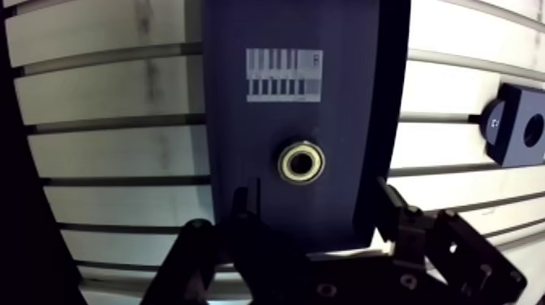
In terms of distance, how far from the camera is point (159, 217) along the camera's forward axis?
252 millimetres

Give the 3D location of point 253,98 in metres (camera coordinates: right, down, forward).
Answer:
(-0.005, -0.038, 0.206)

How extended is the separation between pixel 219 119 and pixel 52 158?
15.1 centimetres

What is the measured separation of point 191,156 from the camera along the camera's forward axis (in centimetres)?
22.9

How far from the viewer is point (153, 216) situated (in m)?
0.251

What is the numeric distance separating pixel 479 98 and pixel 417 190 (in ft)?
0.338

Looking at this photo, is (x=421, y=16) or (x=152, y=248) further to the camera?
(x=152, y=248)

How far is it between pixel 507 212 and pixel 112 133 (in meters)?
0.430

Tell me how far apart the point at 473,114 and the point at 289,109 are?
0.584 feet

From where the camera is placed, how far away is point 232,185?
0.233 meters

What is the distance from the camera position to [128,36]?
0.186 metres

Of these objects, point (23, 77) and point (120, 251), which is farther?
point (120, 251)

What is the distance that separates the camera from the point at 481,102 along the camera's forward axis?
0.736ft

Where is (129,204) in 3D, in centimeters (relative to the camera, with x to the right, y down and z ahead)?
(-11.1, 4.2, 24.5)

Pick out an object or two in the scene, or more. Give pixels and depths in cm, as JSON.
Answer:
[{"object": "blocky housing", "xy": [519, 130], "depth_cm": 21.1}, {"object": "bearing", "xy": [302, 162], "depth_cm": 22.6}, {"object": "table", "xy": [105, 88], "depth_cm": 20.1}, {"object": "dark tray", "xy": [242, 105], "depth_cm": 20.8}]

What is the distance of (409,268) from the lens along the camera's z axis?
3.36 inches

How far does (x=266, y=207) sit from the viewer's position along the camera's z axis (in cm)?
24.5

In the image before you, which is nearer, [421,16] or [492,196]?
[421,16]
